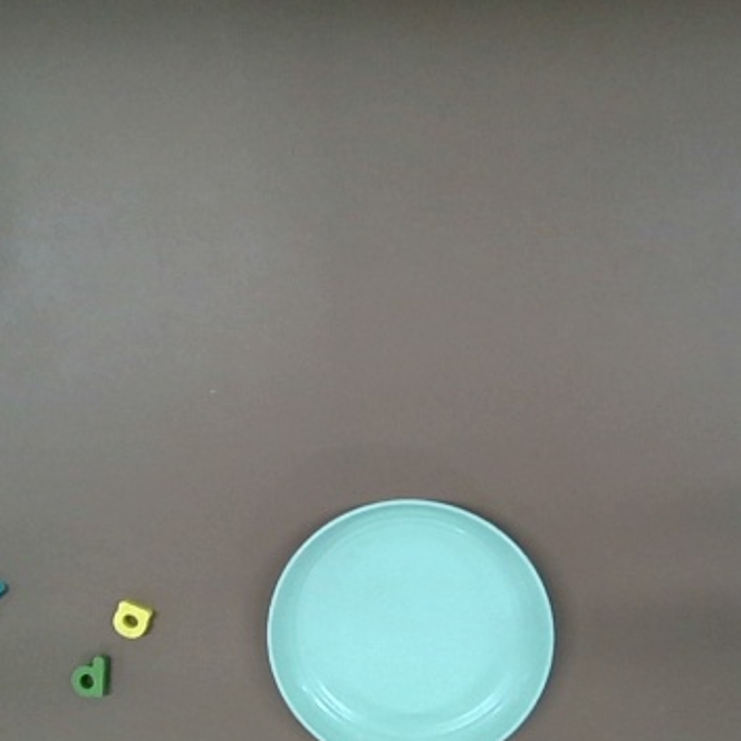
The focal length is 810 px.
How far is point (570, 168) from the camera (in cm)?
52.7
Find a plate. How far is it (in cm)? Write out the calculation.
Pixel: (410, 614)
Opposite edges: (312, 734), (508, 537)
Size in pixels = sqrt((508 - 312)^2 + (734 - 537)^2) = 278 px
Physical size ≈ 20.2 cm
Distance from the camera = focal length * physical size / size in pixels = 810 * 20.2 / 278 = 58.9 cm
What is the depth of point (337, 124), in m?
0.529
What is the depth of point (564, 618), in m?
0.579
